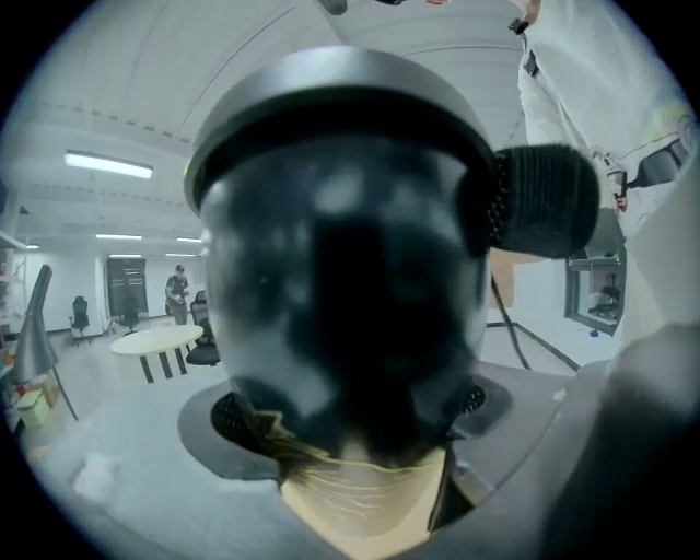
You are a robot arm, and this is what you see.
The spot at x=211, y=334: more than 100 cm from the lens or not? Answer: yes
